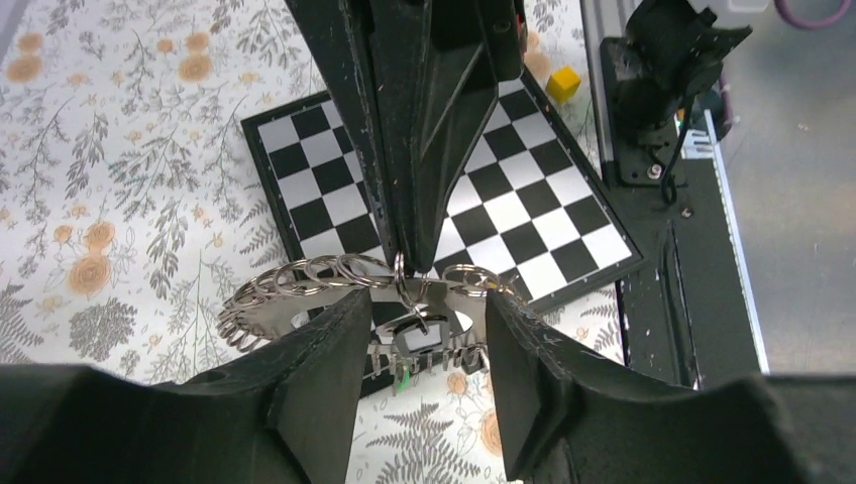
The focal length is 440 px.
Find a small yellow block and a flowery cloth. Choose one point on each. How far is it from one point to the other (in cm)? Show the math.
Small yellow block: pixel (562, 85), depth ≈ 47.8 cm
Flowery cloth: pixel (137, 229), depth ≈ 44.3 cm
Offset across the image ≈ 47.6 cm
Depth offset = 47.8 - 44.3 = 3.5 cm
Straight-line distance = sqrt(offset across the image^2 + depth offset^2) = sqrt(47.6^2 + 3.5^2) = 47.7 cm
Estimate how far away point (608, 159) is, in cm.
47.3
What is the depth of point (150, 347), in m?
0.40
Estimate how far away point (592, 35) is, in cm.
53.3
